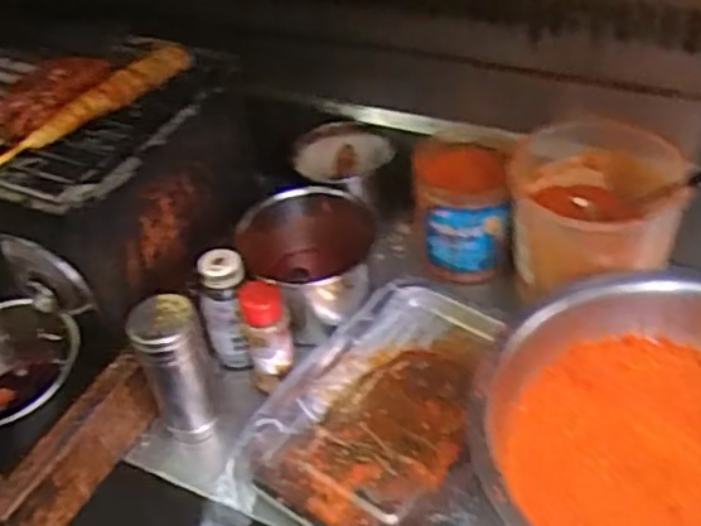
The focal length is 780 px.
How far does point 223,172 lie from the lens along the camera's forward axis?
87.2 centimetres

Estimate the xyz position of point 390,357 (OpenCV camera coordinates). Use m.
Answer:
(0.042, 0.100, 0.840)

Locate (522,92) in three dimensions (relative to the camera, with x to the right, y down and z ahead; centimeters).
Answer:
(18.9, -18.7, 87.0)

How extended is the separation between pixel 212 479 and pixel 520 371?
0.313 metres

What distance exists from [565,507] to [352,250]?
358mm

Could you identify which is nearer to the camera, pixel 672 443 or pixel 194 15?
pixel 672 443

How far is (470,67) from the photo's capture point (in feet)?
2.894

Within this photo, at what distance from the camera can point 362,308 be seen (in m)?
0.872

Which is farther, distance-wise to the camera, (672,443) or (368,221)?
(368,221)

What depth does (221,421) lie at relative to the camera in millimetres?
807

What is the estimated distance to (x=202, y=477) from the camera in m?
0.754

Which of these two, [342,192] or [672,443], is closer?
[672,443]

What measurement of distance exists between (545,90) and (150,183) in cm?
43.2

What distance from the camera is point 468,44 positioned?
86.7cm

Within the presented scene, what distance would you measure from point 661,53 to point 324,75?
39.8cm

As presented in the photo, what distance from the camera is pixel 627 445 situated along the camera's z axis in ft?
2.384

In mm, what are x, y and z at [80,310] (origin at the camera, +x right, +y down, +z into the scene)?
(-274, 49, 783)

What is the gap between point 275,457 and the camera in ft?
2.494

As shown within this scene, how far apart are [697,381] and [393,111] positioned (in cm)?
45.4

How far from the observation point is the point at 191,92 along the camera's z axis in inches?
31.65

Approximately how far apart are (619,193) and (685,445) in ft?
0.892
